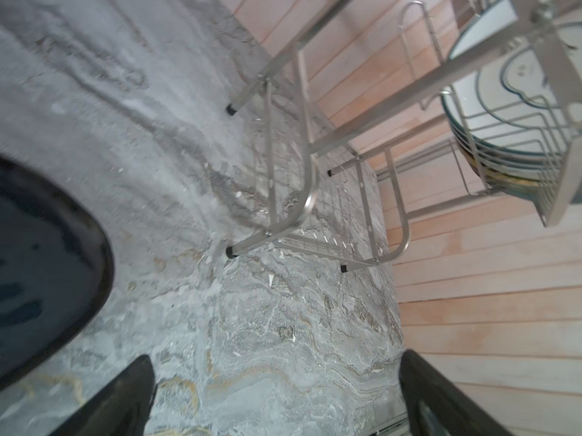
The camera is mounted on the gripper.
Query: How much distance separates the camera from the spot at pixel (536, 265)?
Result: 66.3 centimetres
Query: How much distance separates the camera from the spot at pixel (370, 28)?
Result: 57.7 centimetres
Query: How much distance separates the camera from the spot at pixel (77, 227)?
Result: 20.0 centimetres
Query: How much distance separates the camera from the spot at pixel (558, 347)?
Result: 59.7 centimetres
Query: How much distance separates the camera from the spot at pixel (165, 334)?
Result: 24.2 centimetres
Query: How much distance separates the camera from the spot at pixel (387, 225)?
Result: 92.9 centimetres
